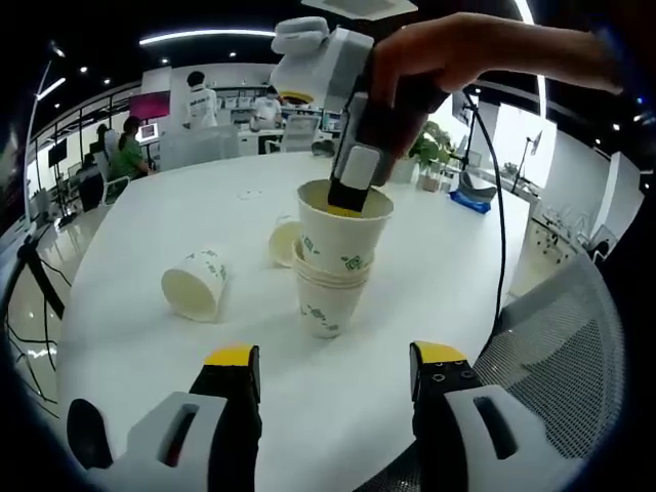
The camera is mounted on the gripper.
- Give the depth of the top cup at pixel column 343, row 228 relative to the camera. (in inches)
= 5.3
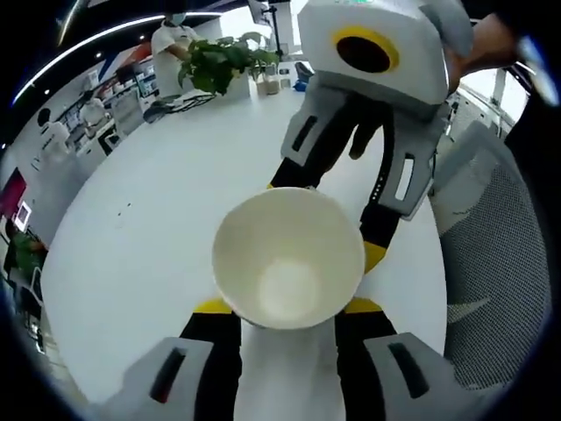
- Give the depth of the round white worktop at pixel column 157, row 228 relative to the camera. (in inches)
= 10.4
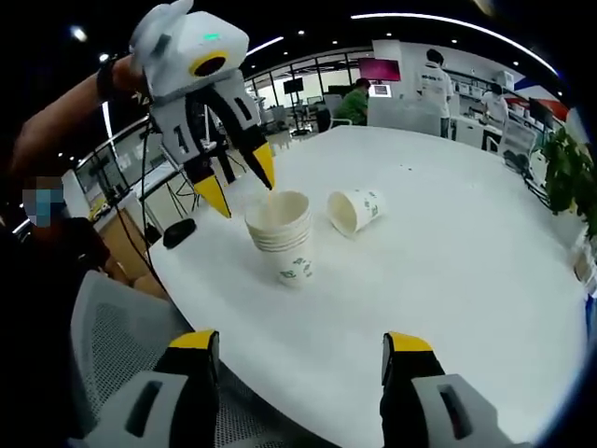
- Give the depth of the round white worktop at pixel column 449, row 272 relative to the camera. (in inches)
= 8.8
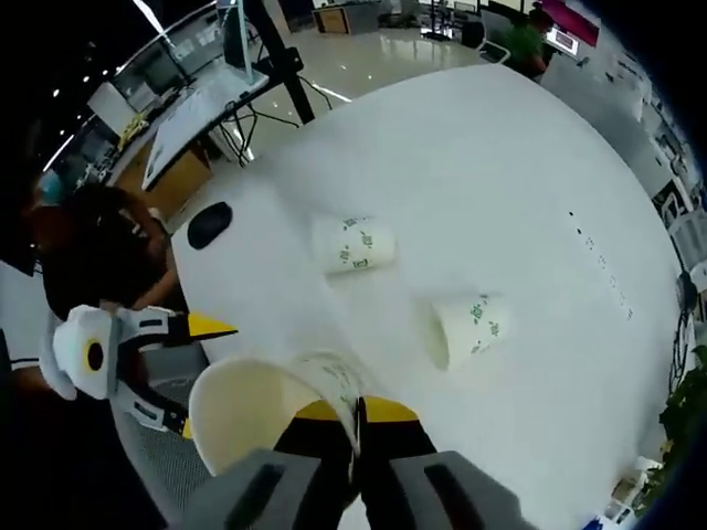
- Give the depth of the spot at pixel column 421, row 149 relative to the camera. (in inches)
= 12.9
